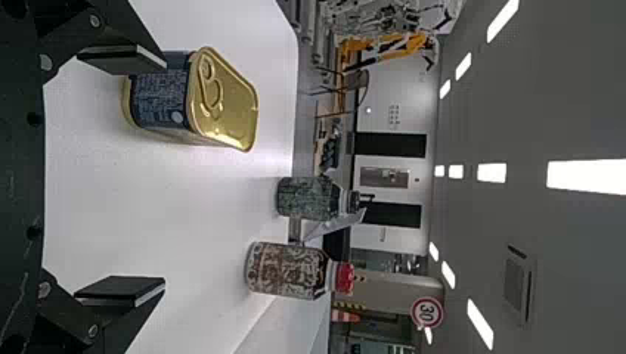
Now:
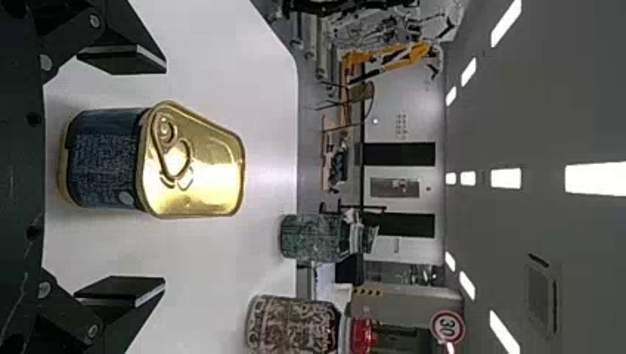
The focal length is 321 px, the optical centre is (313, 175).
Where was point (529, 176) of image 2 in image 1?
[513, 171]
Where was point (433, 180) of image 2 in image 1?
[422, 172]
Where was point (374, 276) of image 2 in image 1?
[359, 263]
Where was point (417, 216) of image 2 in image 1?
[404, 206]
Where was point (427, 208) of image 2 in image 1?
[414, 199]
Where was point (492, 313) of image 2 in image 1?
[470, 300]
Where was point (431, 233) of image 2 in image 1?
[417, 224]
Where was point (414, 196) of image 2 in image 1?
[402, 187]
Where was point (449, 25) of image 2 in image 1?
[447, 17]
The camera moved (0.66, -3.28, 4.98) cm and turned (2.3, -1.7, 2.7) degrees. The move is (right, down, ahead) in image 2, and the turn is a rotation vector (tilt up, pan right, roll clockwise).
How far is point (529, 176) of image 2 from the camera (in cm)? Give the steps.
Same point in image 1: (513, 171)
Lens distortion: small
Without the rotation = (513, 171) rotated by (-2.3, 1.7, -2.7) degrees = (526, 174)
Disparity in x = 526 - 529 = -3 px, too small to triangulate
Estimated depth ~ 396.0 cm
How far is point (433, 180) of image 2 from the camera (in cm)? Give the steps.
Same point in image 1: (422, 172)
Lens distortion: small
Without the rotation = (422, 172) rotated by (-2.3, 1.7, -2.7) degrees = (433, 180)
Disparity in x = 433 - 433 = 0 px, too small to triangulate
Estimated depth ~ 809.9 cm
